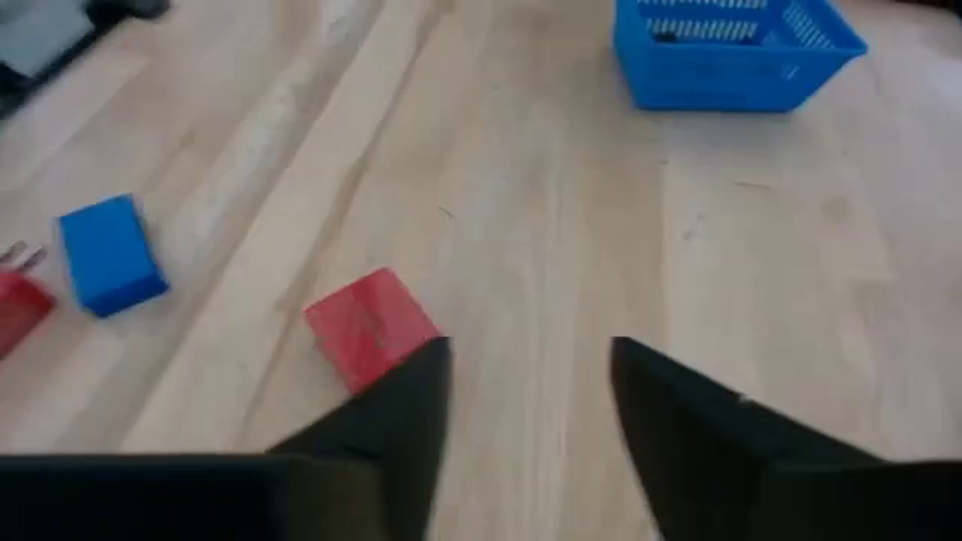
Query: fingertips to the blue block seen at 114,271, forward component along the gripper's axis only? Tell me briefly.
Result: Around 0.125 m forward.
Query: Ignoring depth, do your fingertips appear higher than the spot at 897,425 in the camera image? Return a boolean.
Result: True.
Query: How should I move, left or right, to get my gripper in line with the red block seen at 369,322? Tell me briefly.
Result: Hmm, left.
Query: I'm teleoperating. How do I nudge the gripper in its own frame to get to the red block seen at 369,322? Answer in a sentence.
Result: The gripper should go 0.062 m left, 0.040 m down and 0.100 m forward.
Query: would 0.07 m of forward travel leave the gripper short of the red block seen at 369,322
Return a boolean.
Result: True
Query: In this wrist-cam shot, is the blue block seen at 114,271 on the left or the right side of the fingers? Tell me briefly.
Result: left
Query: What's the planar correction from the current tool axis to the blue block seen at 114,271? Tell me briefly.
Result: It's 0.190 m left and 0.024 m down.
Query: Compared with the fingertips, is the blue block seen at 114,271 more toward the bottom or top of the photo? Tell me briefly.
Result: The blue block seen at 114,271 is nearer the top of the photo than the fingertips.
